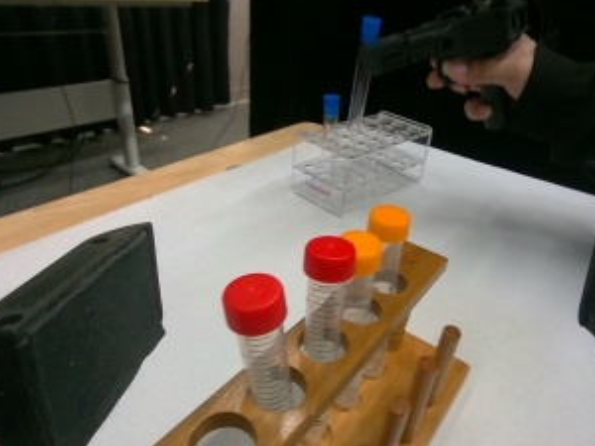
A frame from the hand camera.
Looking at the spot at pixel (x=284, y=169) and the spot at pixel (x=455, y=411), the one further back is the spot at pixel (x=284, y=169).
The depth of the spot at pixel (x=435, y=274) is 242 millimetres.
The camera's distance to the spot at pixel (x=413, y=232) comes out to 441 millimetres.
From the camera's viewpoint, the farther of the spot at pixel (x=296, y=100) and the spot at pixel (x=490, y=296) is the spot at pixel (x=296, y=100).
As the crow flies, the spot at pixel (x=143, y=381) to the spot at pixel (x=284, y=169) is 343 millimetres.
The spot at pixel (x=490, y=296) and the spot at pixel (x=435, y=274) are 150 millimetres apart.
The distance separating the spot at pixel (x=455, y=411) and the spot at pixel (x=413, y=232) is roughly 212 millimetres.
